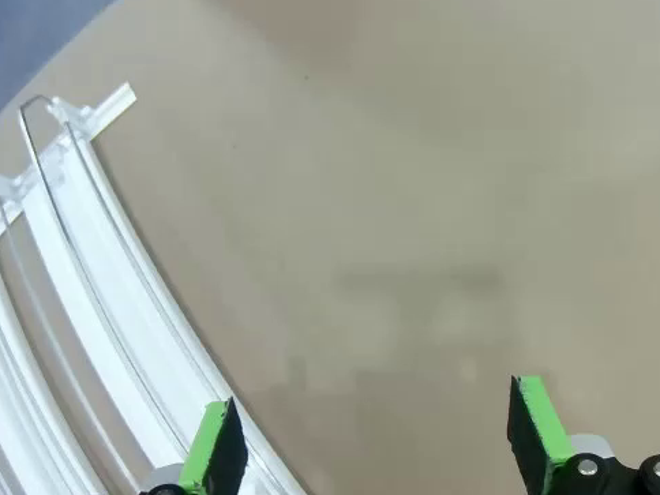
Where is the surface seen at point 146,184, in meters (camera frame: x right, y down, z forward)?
(-0.109, -0.037, 0.280)

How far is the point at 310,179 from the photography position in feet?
0.854

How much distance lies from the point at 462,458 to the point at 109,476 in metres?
0.204

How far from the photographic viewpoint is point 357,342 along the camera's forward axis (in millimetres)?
244

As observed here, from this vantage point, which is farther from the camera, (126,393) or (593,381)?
(126,393)

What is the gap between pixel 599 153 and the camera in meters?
0.232

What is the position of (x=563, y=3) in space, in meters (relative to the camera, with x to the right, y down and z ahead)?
(0.137, -0.145, 0.246)

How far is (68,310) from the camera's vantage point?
275mm

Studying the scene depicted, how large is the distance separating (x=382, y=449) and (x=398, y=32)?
0.742 feet

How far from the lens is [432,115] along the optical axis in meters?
0.252

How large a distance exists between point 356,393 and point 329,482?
50 mm

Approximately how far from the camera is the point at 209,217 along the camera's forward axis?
0.882 feet

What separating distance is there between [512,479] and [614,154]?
0.177m

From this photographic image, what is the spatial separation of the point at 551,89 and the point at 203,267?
0.701 ft

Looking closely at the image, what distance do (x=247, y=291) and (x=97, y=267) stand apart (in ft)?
0.320

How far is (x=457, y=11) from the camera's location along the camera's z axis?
25.7 centimetres

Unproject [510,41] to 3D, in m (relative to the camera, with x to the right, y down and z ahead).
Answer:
(0.100, -0.116, 0.249)

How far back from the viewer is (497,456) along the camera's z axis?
0.223 meters

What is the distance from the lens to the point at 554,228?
0.763 ft

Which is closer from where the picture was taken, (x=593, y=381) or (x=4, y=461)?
(x=593, y=381)

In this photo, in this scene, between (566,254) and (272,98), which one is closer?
(566,254)
